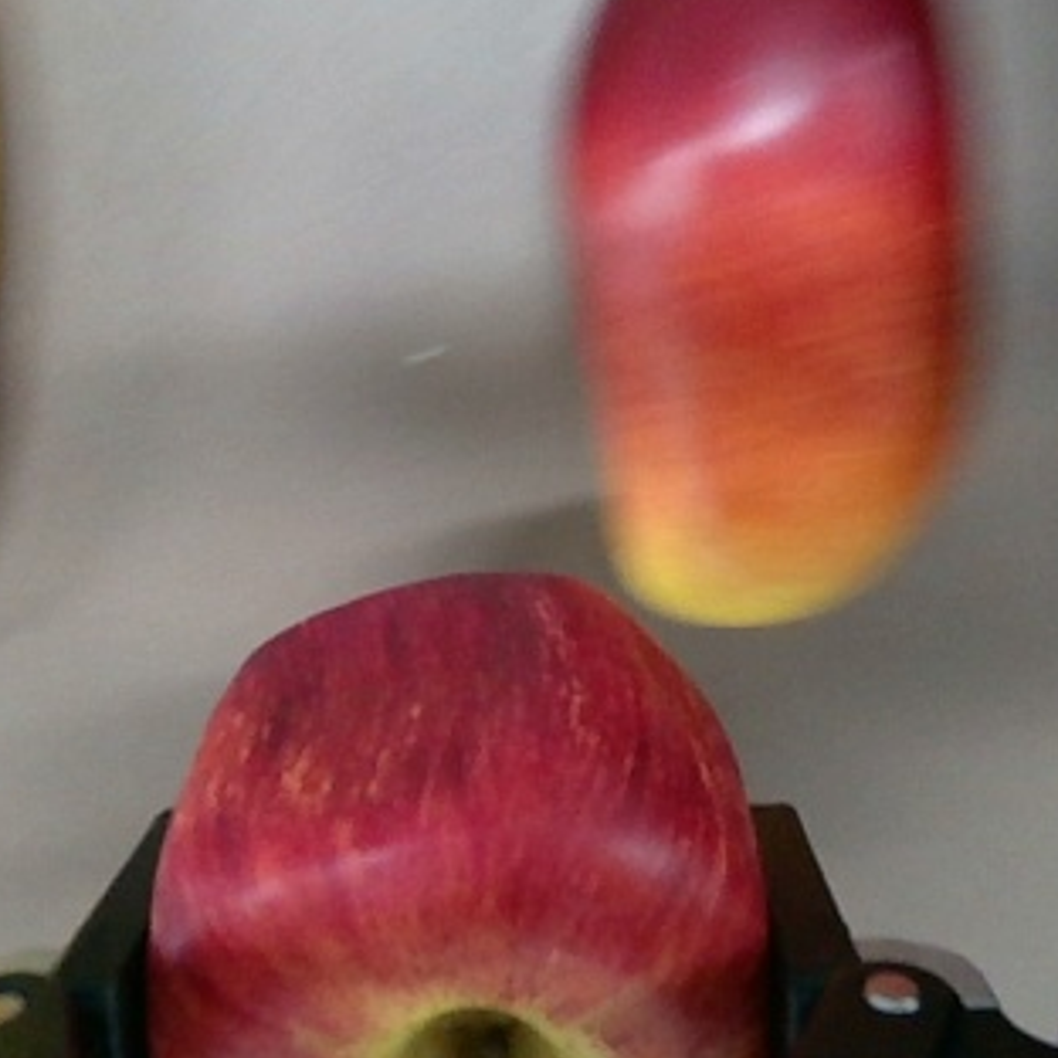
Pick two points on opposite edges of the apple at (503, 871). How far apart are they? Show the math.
Actual size ≈ 5.7 cm
Endpoints: (157, 871), (761, 871)
Size in pixels = 761 - 157 = 604 px
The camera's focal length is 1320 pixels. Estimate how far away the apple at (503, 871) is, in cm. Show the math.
Distance from the camera = focal length × actual size / size in pixels = 1320 × 5.7 / 604 = 12.5 cm
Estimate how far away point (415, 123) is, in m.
0.233
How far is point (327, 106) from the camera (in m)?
0.232
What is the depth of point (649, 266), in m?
0.190
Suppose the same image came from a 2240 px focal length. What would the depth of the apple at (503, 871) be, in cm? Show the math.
Distance from the camera = focal length × actual size / size in pixels = 2240 × 5.7 / 604 = 21.1 cm
